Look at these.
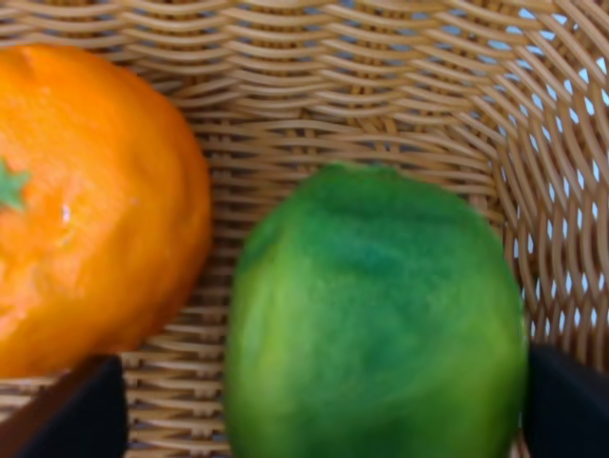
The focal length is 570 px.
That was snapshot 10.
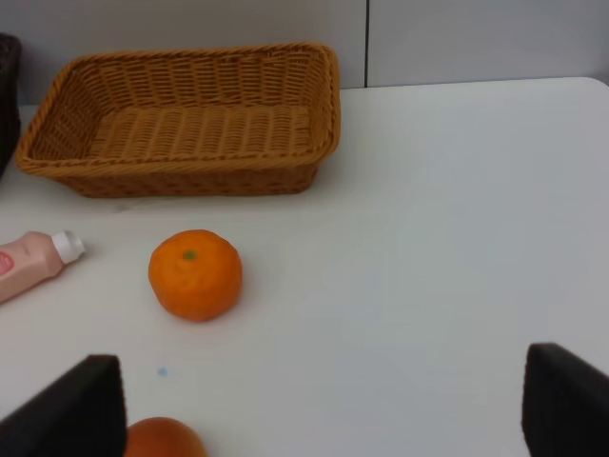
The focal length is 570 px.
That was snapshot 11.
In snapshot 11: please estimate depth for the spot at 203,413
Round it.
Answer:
Roughly 40 cm
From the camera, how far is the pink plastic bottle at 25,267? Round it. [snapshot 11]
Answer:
Roughly 47 cm
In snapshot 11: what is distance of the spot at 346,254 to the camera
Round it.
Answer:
Roughly 50 cm
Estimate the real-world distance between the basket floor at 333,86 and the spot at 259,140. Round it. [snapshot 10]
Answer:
Roughly 3 cm
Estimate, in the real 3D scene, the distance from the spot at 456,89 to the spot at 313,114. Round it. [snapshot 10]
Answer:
Roughly 5 cm
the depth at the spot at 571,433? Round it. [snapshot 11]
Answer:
Roughly 10 cm
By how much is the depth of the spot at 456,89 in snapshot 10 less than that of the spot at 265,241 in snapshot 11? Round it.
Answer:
33 cm
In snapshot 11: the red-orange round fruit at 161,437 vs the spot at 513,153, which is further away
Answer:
The spot at 513,153
